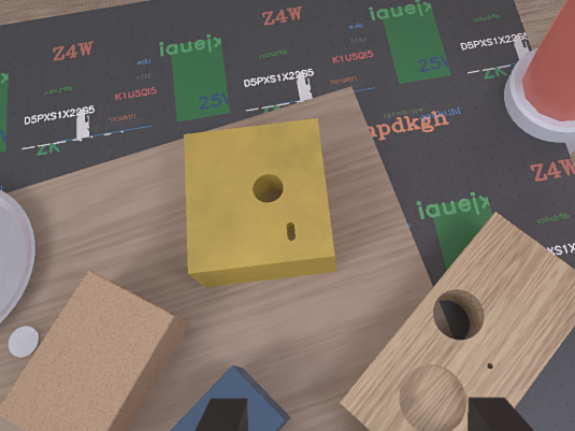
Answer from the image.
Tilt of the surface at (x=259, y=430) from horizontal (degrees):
0 deg
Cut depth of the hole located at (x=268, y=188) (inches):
1.2in
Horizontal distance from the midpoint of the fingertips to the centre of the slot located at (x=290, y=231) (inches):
5.2in
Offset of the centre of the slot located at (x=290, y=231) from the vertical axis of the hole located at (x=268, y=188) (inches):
1.6in
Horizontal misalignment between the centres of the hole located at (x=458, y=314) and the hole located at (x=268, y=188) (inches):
6.7in
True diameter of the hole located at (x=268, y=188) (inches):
0.9in
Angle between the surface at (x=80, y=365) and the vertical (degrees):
90 deg
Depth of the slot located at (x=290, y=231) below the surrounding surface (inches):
0.4in
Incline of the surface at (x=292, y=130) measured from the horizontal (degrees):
0 deg
